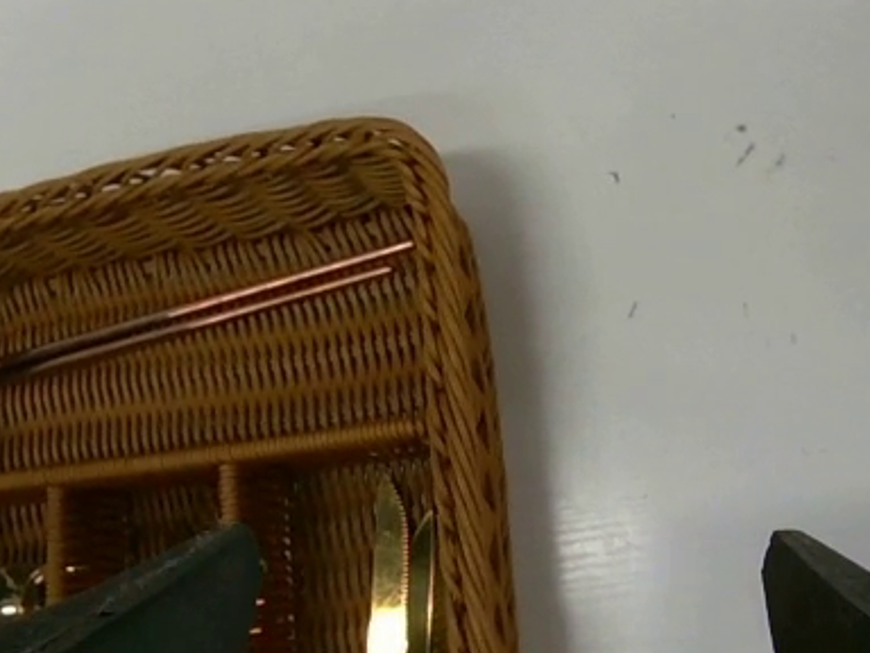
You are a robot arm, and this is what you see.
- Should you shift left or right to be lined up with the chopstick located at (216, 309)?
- The answer is left.
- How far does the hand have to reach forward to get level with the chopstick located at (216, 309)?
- That'd be 22.8 centimetres.
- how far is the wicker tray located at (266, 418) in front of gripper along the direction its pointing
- The wicker tray located at (266, 418): 18.4 centimetres.
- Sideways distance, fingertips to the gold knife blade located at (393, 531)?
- 5.8 centimetres left, approximately.
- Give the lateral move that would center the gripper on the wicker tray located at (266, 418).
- About 12.0 centimetres left.
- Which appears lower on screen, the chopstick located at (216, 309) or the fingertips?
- The fingertips are lower in the photo.
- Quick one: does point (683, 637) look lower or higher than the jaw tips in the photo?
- Point (683, 637) is lower in the photo.
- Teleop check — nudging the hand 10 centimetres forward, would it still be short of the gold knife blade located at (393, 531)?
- Yes.
